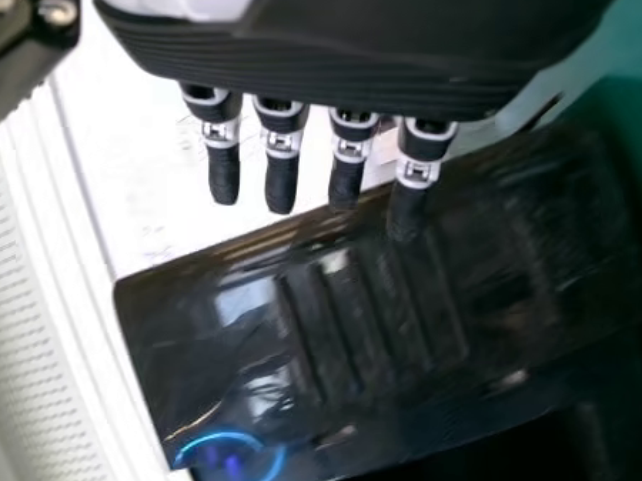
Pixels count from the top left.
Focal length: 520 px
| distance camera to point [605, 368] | 0.238 m |
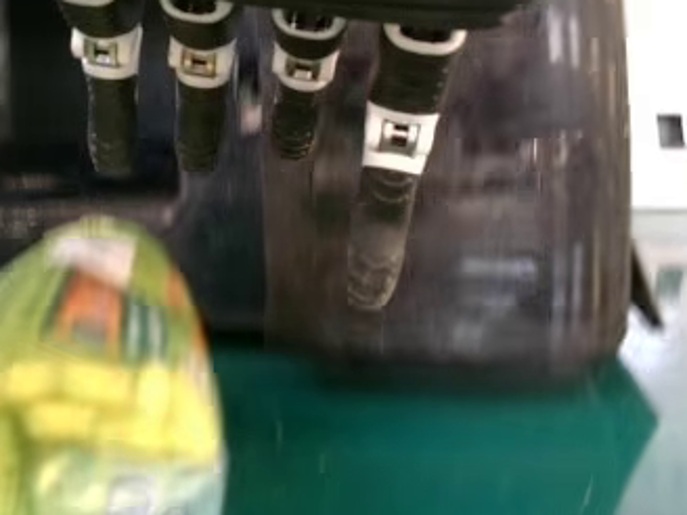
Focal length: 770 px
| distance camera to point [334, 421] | 0.205 m |
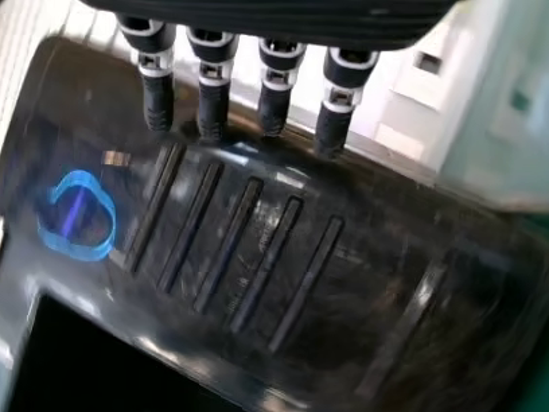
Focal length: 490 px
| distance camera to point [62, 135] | 0.202 m |
